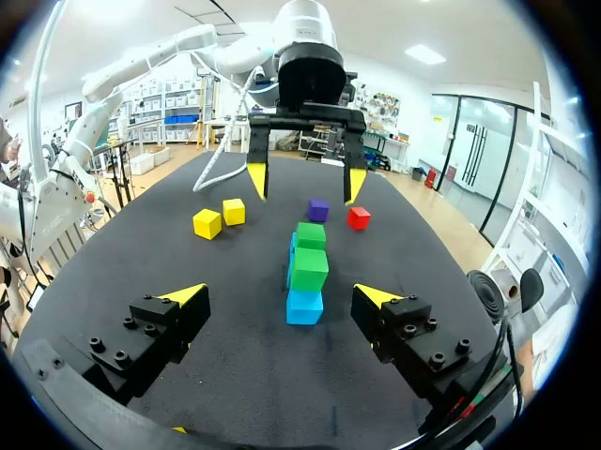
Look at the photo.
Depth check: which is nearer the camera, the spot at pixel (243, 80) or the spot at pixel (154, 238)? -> The spot at pixel (154, 238).
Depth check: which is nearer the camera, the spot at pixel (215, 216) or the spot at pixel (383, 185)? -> The spot at pixel (215, 216).
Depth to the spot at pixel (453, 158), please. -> 3.085 m.
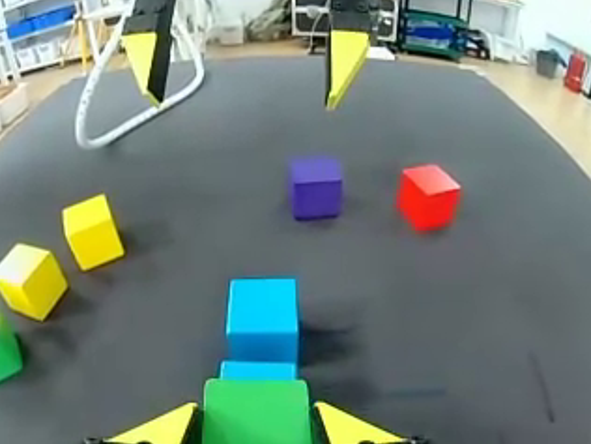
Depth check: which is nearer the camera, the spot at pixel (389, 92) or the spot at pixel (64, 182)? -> The spot at pixel (64, 182).
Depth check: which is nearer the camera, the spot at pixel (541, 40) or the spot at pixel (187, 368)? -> The spot at pixel (187, 368).
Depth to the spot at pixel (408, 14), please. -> 3.410 m.
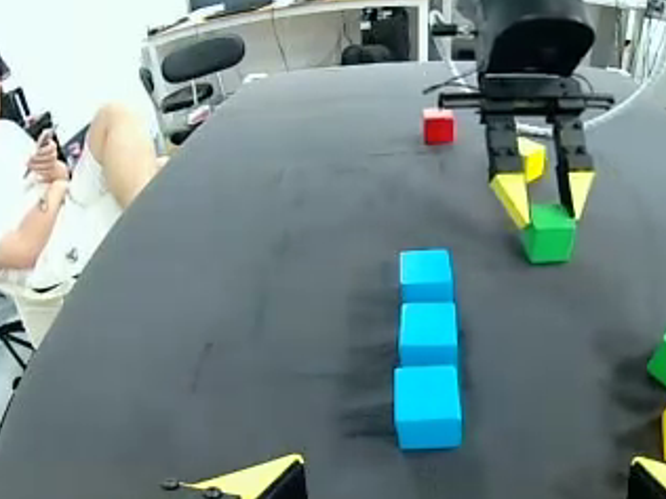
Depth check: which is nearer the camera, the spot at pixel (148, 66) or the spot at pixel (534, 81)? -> The spot at pixel (534, 81).
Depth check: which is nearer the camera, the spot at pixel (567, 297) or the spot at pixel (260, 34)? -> The spot at pixel (567, 297).
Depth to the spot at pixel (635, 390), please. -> 0.196 m.
